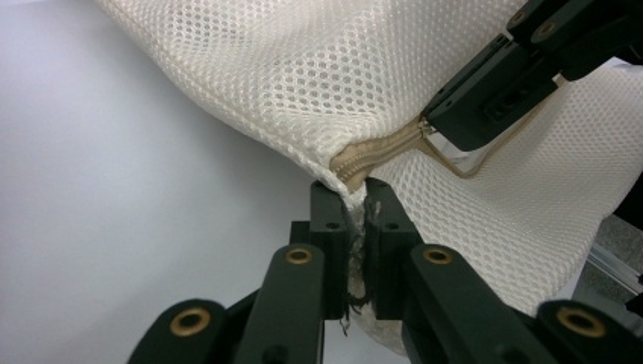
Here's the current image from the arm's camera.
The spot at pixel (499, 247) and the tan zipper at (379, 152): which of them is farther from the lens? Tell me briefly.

It would be the spot at pixel (499, 247).

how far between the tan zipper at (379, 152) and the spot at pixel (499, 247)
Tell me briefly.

The distance is about 8.2 cm.

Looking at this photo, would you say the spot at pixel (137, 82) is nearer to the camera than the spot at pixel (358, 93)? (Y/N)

N

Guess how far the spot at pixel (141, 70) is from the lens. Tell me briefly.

About 21.1 cm from the camera.

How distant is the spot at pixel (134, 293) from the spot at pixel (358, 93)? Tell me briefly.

Roughly 12.3 cm in a straight line.

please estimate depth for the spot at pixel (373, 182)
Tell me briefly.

Estimated at 11.0 cm.

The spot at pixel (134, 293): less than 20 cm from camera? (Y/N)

Y

